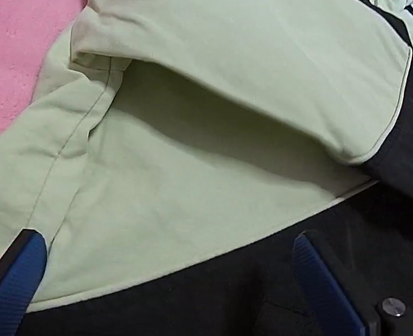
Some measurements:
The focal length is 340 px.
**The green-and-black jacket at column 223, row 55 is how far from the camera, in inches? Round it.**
Its depth is about 6 in.

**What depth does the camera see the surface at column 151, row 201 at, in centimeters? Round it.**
It's 14 cm away.

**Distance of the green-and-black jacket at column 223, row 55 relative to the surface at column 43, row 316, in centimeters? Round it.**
Looks like 13 cm.

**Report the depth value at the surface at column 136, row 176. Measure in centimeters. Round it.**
The surface at column 136, row 176 sits about 14 cm away.

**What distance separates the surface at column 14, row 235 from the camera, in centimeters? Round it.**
The depth is 11 cm.

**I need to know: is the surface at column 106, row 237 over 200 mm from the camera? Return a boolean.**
False

